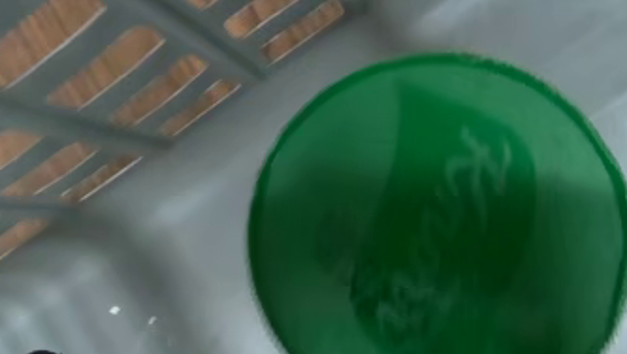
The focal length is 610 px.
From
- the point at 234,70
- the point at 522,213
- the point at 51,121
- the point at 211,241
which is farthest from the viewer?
the point at 211,241

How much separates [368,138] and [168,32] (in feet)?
0.175

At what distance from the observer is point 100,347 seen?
8.20 inches

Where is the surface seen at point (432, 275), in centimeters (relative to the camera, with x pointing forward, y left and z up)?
(10.5, -2.0, -1.7)

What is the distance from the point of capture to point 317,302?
109 millimetres

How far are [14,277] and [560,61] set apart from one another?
18.6cm

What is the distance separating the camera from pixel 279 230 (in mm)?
111

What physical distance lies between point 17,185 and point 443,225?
0.362 ft

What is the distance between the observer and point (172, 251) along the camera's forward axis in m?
0.202

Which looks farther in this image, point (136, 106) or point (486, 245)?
point (136, 106)

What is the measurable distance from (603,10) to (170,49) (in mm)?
124

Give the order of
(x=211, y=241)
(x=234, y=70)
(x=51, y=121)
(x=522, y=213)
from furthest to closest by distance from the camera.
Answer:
(x=211, y=241), (x=234, y=70), (x=51, y=121), (x=522, y=213)

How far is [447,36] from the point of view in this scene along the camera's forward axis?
0.183 meters

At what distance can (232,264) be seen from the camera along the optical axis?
0.651ft

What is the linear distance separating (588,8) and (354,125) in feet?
0.357

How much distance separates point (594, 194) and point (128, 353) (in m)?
0.162

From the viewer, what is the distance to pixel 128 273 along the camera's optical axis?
205 millimetres

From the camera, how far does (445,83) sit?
102 millimetres

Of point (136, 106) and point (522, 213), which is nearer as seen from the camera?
point (522, 213)

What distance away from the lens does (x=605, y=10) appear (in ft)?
0.575

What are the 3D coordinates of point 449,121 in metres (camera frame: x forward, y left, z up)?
(0.103, -0.023, 0.009)

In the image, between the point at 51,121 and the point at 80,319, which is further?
the point at 80,319

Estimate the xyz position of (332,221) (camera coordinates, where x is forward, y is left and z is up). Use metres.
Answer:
(0.108, -0.003, -0.008)
